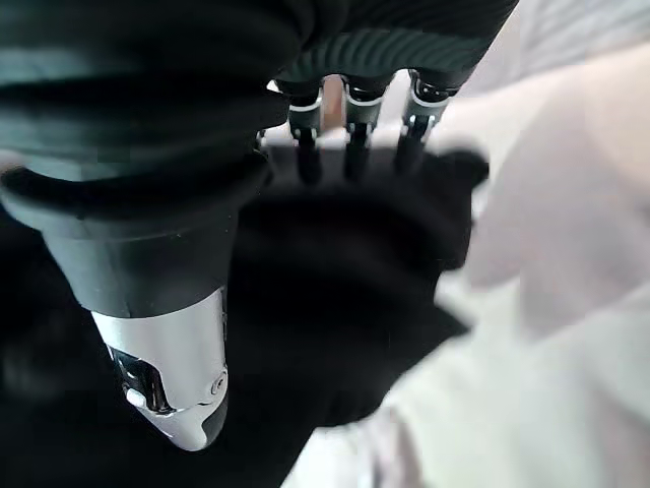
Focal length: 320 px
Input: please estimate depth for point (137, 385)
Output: Around 73 mm.
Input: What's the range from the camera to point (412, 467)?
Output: Around 356 mm.
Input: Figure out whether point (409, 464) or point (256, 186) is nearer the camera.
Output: Point (256, 186) is in front.
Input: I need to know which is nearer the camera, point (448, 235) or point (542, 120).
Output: Point (448, 235), it seems.
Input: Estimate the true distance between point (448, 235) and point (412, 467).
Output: It comes to 323 mm.
